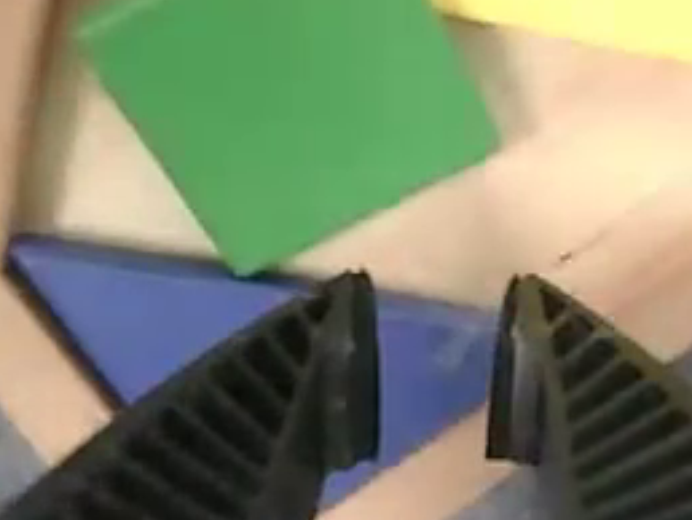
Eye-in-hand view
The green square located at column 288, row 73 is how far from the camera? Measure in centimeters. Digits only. 13.5
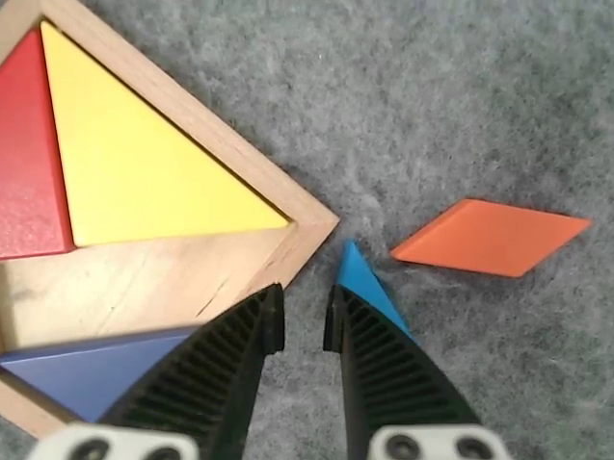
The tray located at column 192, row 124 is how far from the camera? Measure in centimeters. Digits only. 13.9
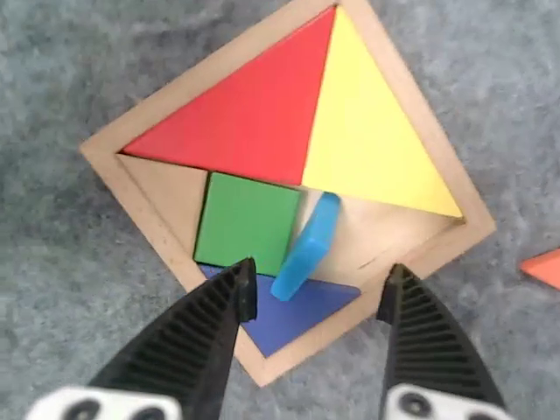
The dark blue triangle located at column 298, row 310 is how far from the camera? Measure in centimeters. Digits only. 16.2
